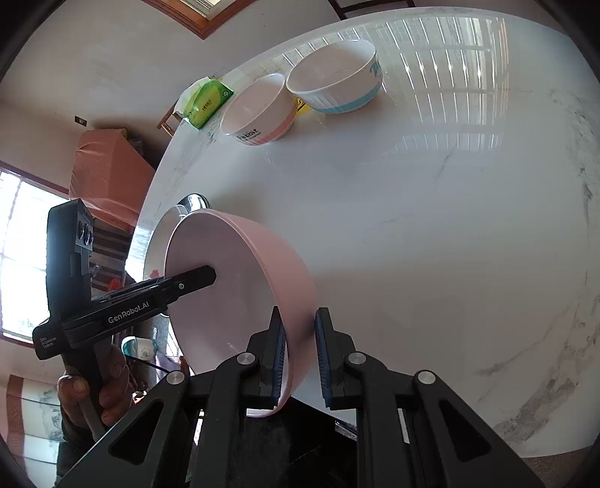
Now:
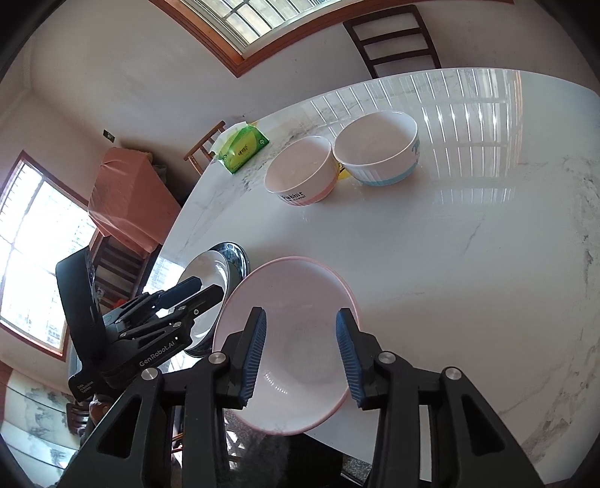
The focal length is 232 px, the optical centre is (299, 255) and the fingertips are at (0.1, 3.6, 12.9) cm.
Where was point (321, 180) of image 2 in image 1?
[276, 115]
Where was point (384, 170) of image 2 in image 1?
[340, 93]
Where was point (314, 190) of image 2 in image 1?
[270, 126]
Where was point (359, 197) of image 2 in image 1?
[321, 129]
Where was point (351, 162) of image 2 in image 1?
[304, 89]
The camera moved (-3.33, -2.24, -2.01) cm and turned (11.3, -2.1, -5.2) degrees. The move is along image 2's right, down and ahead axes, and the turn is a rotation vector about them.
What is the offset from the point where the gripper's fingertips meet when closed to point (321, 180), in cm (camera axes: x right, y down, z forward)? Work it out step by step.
Same point in image 1: (276, 115)
Lens distortion: too large to triangulate
Depth ≈ 28.6 cm
Right of the camera ≈ 2.8 cm
Down from the camera ≈ -9.6 cm
From the fingertips = (right, down, depth) - fingertips = (2.8, -9.6, 28.6) - (0.1, 3.6, 12.9) = (2.7, -13.2, 15.7) cm
Would closing now pinch that exact spot? no
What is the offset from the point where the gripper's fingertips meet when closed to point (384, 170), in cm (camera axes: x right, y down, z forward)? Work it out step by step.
Same point in image 1: (340, 93)
Lens distortion: noticeable, but triangulation still works here
With the camera's turn undone = (340, 93) rotated by (-11.3, 2.1, 5.2) degrees = (355, 157)
Shift in x = 355 - 384 = -29 px
Pixels from centre = 355 - 299 = 56 px
Depth = (focal length × move right - pixels from centre × move ahead) / shift = (232 × (-3.33) - 56 × (-2.01)) / (-29) = (-772.56 - (-112.56)) / (-29) = -660 / (-29) = 22.8 cm
Right of the camera ≈ 9.3 cm
Down from the camera ≈ -9.2 cm
From the fingertips = (right, down, depth) - fingertips = (9.3, -9.2, 22.8) - (0.1, 3.6, 12.9) = (9.2, -12.8, 9.9) cm
Would closing now pinch that exact spot? no
